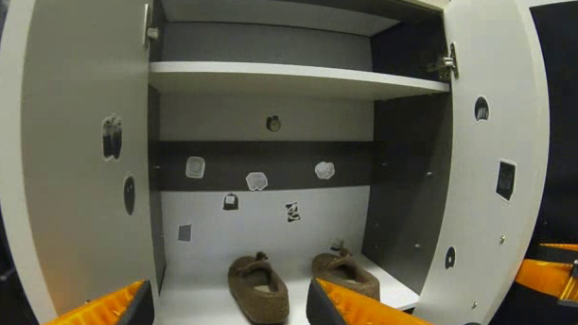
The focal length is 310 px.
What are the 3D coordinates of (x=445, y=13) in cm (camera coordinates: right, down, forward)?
(28.1, -27.6, 40.8)

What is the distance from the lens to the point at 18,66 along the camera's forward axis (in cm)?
7.2

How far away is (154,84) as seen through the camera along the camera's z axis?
39.6 cm

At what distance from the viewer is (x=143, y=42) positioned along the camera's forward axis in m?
0.281

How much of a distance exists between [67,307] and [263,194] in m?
0.510

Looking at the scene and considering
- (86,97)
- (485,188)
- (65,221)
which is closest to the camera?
(65,221)

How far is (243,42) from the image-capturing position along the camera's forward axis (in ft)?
1.856

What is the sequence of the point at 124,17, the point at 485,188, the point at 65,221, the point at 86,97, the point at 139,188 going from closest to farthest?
1. the point at 65,221
2. the point at 86,97
3. the point at 124,17
4. the point at 139,188
5. the point at 485,188

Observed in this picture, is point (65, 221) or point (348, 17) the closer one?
point (65, 221)

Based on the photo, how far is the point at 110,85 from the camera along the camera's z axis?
0.186m

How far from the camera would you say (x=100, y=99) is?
0.166 metres

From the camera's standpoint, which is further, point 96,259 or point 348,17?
point 348,17

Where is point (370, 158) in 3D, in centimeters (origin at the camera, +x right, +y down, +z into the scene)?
(18.3, -1.0, 66.0)

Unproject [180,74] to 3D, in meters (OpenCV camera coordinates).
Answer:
(-0.130, -0.123, 0.336)

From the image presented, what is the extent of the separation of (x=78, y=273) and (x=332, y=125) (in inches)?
22.12

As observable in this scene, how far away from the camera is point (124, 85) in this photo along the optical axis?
0.224m

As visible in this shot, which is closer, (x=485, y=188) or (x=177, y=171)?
(x=485, y=188)

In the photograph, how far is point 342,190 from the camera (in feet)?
2.154

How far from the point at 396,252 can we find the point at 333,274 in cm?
16.0

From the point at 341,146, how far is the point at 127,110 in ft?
1.560

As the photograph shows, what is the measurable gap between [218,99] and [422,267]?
1.742 ft

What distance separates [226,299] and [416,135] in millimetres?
493

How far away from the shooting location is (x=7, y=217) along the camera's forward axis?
0.078 meters
